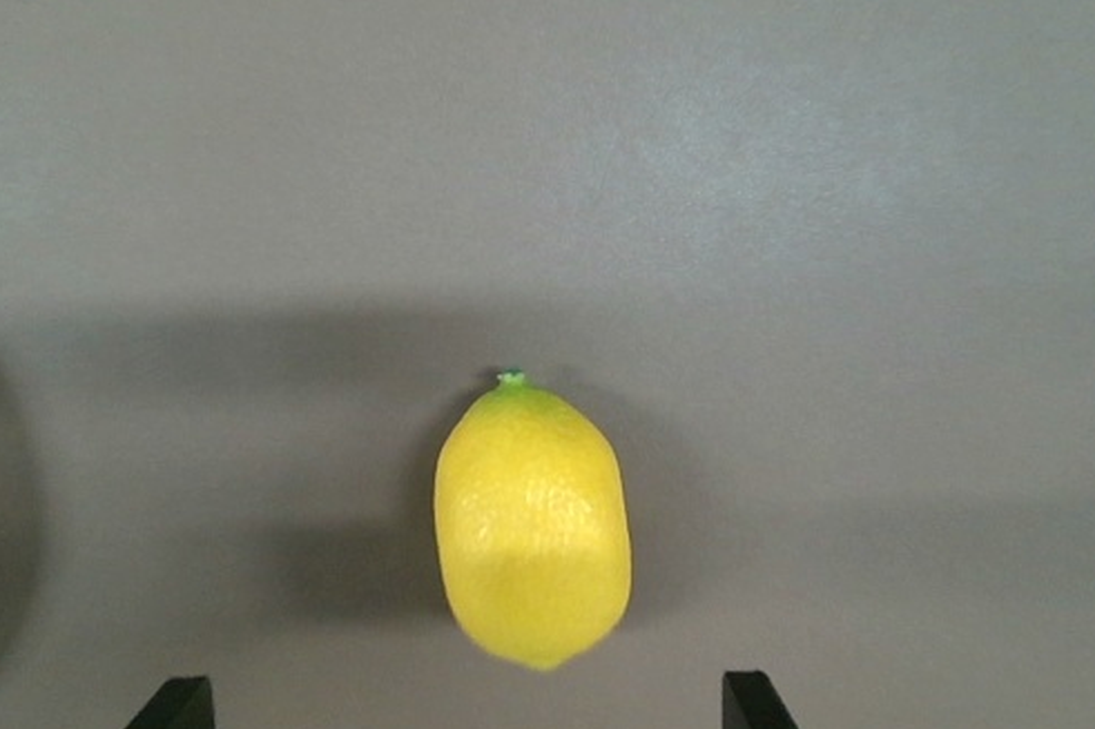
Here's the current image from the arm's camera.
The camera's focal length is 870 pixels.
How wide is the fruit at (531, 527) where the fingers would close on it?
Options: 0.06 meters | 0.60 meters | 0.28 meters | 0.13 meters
0.06 meters
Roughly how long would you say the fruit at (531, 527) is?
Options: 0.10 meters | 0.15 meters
0.10 meters
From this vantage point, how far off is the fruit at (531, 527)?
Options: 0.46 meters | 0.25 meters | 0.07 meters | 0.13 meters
0.25 meters
